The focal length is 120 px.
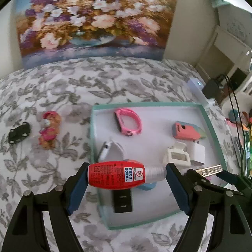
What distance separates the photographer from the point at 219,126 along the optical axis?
0.31 m

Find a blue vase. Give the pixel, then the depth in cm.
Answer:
(93,40), 33.6 cm

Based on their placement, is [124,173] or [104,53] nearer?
[124,173]

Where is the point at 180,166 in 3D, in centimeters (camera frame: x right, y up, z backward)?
(10.3, -7.5, -19.9)

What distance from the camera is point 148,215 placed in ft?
0.56

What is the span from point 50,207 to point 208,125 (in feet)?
1.17

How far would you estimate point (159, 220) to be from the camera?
16.6 cm

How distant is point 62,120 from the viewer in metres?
0.24

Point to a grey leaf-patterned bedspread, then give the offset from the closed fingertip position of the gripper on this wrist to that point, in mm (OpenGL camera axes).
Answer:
(50, 93), offset (-213, 138, -151)

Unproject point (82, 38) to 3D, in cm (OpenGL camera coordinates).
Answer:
(-15.4, 31.3, -32.1)

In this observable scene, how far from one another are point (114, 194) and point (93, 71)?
34.4cm

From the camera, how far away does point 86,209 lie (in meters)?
0.16

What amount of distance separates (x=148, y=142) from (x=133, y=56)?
351 mm

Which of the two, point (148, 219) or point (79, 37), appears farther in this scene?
point (79, 37)

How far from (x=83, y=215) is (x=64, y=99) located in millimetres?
266

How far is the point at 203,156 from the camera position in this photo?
0.696 feet

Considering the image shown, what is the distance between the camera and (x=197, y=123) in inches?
11.38

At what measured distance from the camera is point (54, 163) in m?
0.20

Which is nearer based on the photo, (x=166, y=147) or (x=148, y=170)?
(x=148, y=170)
